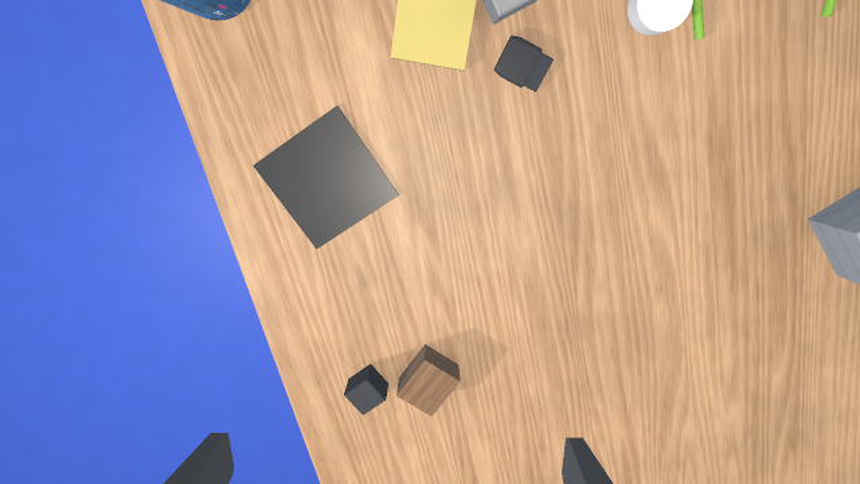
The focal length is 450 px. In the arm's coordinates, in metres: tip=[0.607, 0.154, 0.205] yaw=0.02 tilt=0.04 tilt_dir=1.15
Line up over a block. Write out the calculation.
Block: pixel (427, 381)
Where the gripper would land: (418, 229)
Gap right in the image: about 0.007 m
Gap up in the image: about -0.111 m
Image right, in the arm's axes = (cos(yaw), sin(yaw)) = (cos(0.02), sin(0.02)) = (1.000, 0.020)
Image up, in the arm's axes = (-sin(yaw), cos(yaw)) = (-0.020, 1.000)
Move = gap right * image right + gap up * image up = 0.007 * (1.000, 0.020) + (-0.111) * (-0.020, 1.000) = (0.009, -0.111) m
Goal = tip + move = (0.607, 0.154) + (0.009, -0.111) = (0.616, 0.043) m
Length of the move = sqrt(0.009^2 + (-0.111)^2) = 0.111 m
Lined up before moving (within 0.02 m)? 0.111 >= 0.02, so no
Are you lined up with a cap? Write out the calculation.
Cap: pixel (657, 15)
Where the gripper would land: (418, 229)
Gap right in the image: about 0.149 m
Gap up in the image: about 0.140 m
Image right, in the arm's axes = (cos(yaw), sin(yaw)) = (cos(0.02), sin(0.02)) = (1.000, 0.020)
Image up, in the arm's axes = (-sin(yaw), cos(yaw)) = (-0.020, 1.000)
Move = gap right * image right + gap up * image up = 0.149 * (1.000, 0.020) + 0.140 * (-0.020, 1.000) = (0.146, 0.143) m
Goal = tip + move = (0.607, 0.154) + (0.146, 0.143) = (0.753, 0.297) m
Length of the move = sqrt(0.146^2 + 0.143^2) = 0.204 m
Lined up (within 0.02 m)? 0.204 >= 0.02, so no
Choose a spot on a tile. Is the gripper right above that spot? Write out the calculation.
Tile: pixel (325, 178)
Where the gripper would land: (418, 229)
Gap right in the image: about -0.064 m
Gap up in the image: about 0.038 m
Image right, in the arm's axes = (cos(yaw), sin(yaw)) = (cos(0.02), sin(0.02)) = (1.000, 0.020)
Image up, in the arm's axes = (-sin(yaw), cos(yaw)) = (-0.020, 1.000)
Move = gap right * image right + gap up * image up = -0.064 * (1.000, 0.020) + 0.038 * (-0.020, 1.000) = (-0.065, 0.037) m
Goal = tip + move = (0.607, 0.154) + (-0.065, 0.037) = (0.542, 0.191) m
Length of the move = sqrt((-0.065)^2 + 0.037^2) = 0.075 m
Lined up (within 0.02 m)? 0.075 >= 0.02, so no
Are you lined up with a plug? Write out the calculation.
Plug: pixel (523, 63)
Where the gripper would land: (418, 229)
Gap right in the image: about 0.069 m
Gap up in the image: about 0.113 m
Image right, in the arm's axes = (cos(yaw), sin(yaw)) = (cos(0.02), sin(0.02)) = (1.000, 0.020)
Image up, in the arm's axes = (-sin(yaw), cos(yaw)) = (-0.020, 1.000)
Move = gap right * image right + gap up * image up = 0.069 * (1.000, 0.020) + 0.113 * (-0.020, 1.000) = (0.067, 0.114) m
Goal = tip + move = (0.607, 0.154) + (0.067, 0.114) = (0.674, 0.268) m
Length of the move = sqrt(0.067^2 + 0.114^2) = 0.132 m
Lined up (within 0.02 m)? 0.132 >= 0.02, so no
